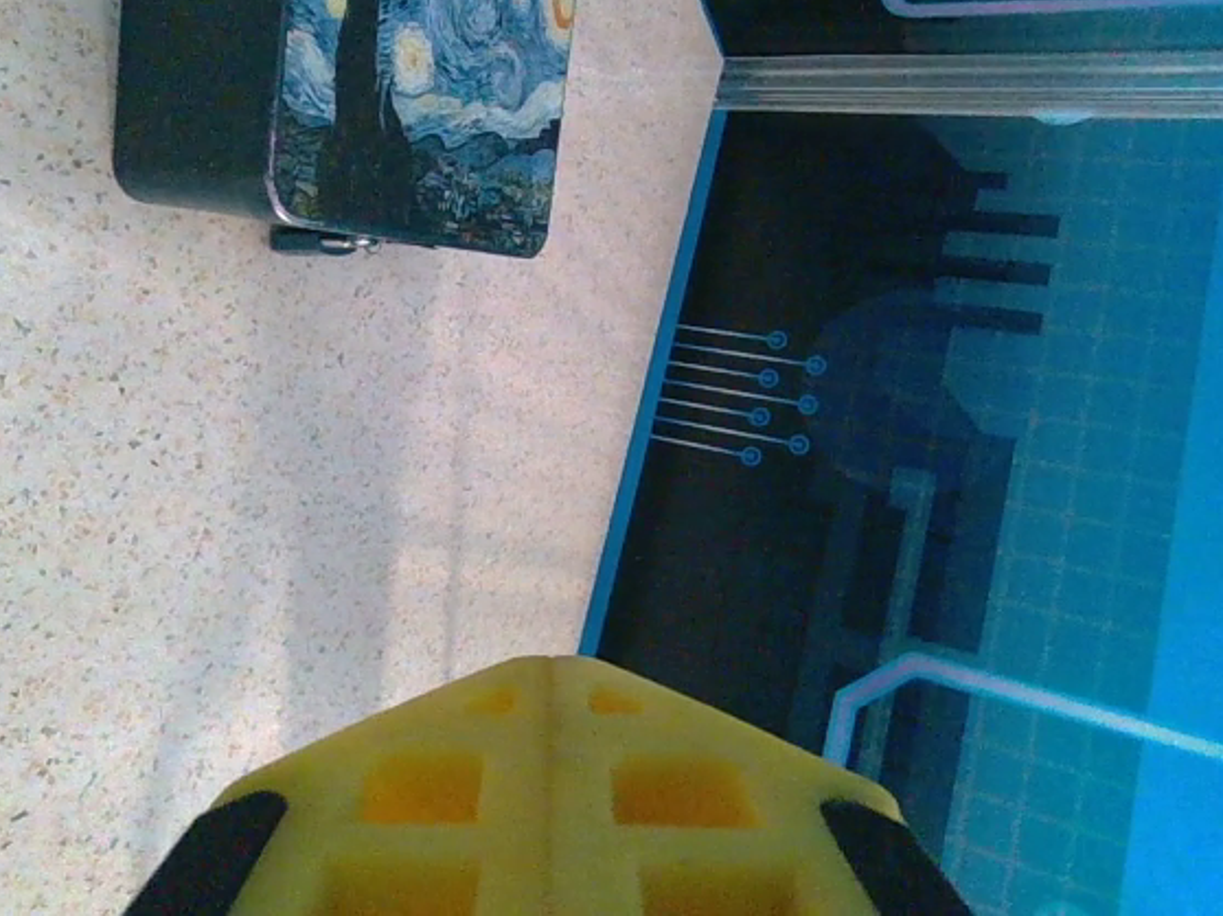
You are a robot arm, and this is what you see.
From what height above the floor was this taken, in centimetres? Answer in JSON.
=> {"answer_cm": 26}
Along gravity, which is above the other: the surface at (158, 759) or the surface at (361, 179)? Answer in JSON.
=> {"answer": "surface at (361, 179)"}
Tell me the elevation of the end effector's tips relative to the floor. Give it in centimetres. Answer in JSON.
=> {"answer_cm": 23}
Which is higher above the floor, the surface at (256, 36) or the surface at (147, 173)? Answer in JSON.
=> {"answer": "surface at (256, 36)"}
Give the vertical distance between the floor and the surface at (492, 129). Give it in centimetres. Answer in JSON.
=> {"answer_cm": 8}
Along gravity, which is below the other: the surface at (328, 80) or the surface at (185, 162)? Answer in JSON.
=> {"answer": "surface at (185, 162)"}
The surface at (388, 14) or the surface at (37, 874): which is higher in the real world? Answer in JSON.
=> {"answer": "surface at (388, 14)"}
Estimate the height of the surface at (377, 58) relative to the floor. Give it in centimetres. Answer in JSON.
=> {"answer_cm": 8}
